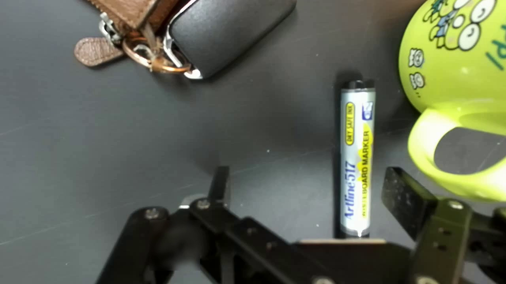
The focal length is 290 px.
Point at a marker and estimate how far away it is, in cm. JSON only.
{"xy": [357, 158], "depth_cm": 16.6}
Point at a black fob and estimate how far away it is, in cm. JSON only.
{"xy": [231, 34], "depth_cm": 15.1}
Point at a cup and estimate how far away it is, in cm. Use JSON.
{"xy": [459, 86], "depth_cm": 13.3}
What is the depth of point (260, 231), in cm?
9.2
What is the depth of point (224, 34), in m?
0.150
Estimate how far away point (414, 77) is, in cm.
16.3
